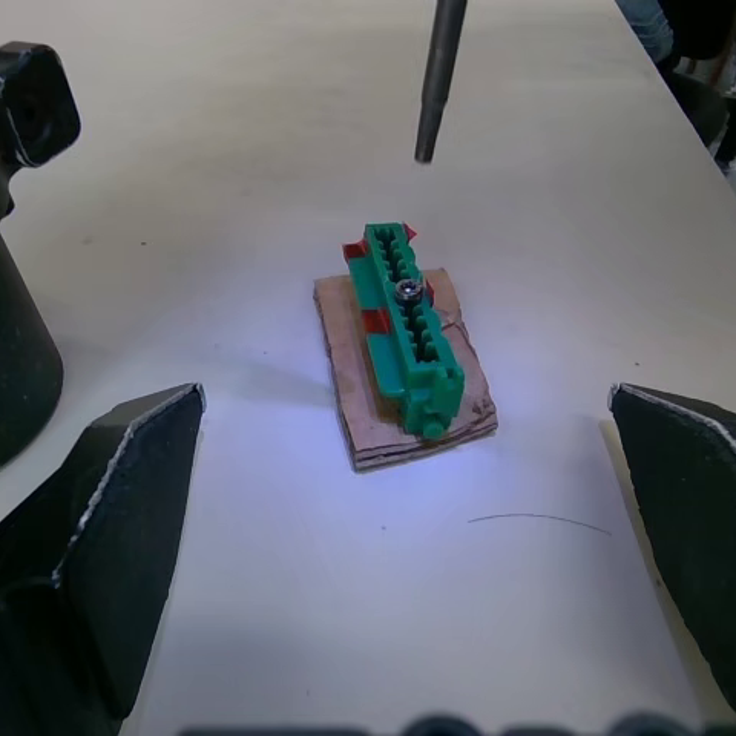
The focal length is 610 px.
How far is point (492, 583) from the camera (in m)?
0.091
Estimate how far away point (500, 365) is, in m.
0.120
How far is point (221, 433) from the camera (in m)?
0.111
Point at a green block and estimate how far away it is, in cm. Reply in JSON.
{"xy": [417, 371], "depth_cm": 10.1}
